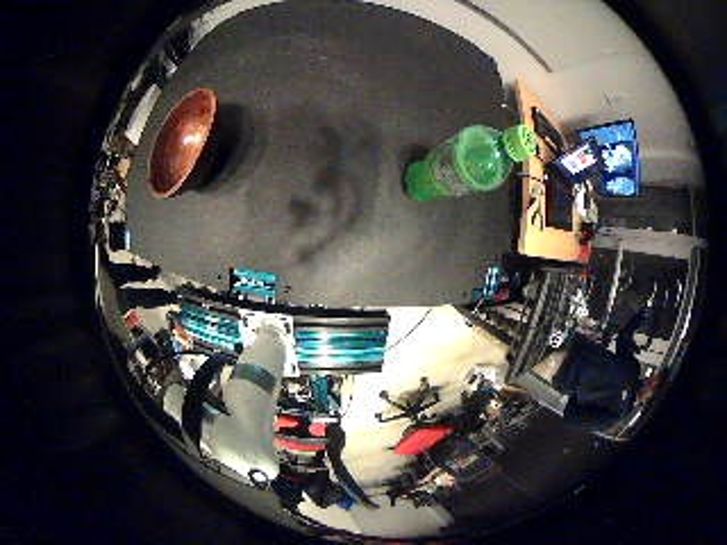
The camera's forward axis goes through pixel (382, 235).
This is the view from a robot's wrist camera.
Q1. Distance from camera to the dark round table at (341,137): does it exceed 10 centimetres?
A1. Yes

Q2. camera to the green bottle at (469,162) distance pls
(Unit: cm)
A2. 15.5

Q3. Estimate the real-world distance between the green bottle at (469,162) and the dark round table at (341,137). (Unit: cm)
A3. 23.7

